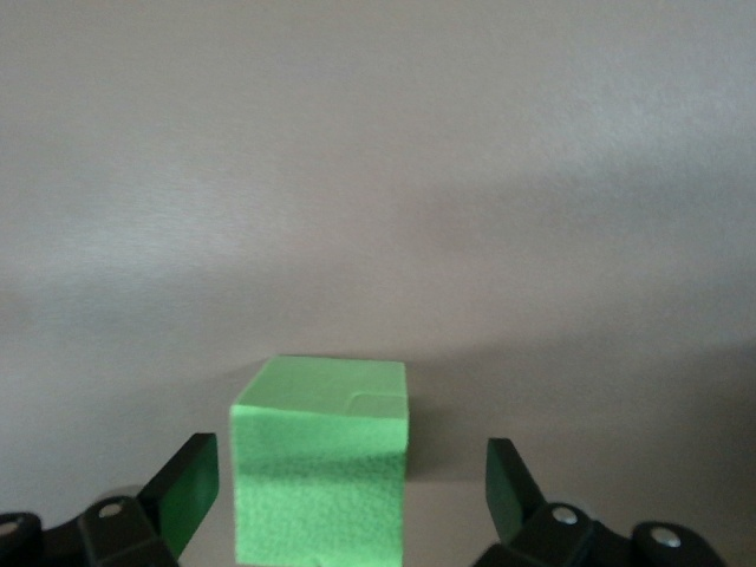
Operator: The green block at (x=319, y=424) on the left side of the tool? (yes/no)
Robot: Yes.
